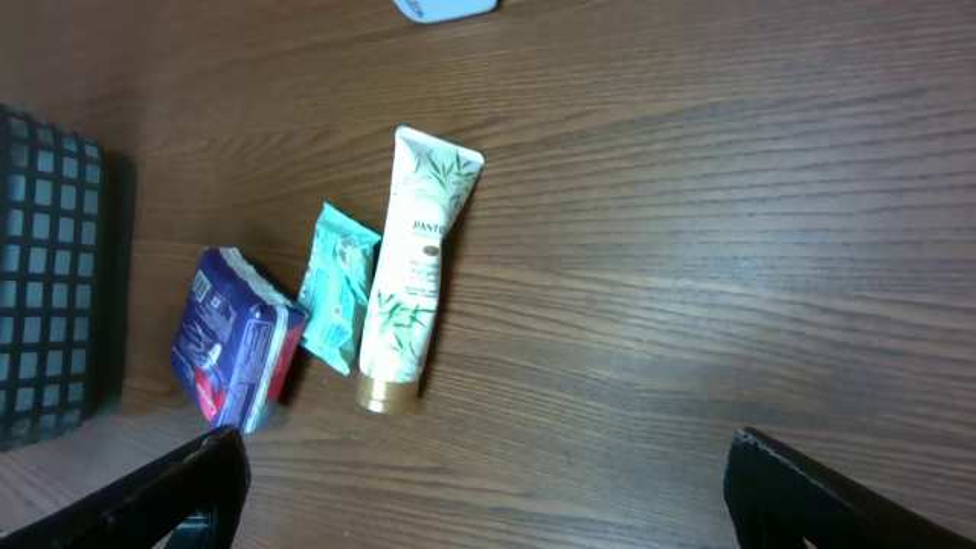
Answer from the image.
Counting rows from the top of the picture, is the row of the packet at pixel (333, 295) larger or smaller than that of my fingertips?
smaller
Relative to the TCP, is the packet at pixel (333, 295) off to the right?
no
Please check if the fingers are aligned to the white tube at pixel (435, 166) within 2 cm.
no
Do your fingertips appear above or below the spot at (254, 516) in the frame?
above
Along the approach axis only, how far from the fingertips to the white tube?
about 29.4 cm
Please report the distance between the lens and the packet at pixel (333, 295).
about 42.6 cm
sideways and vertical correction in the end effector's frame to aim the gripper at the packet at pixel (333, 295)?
left: 13.1 cm, then down: 12.3 cm
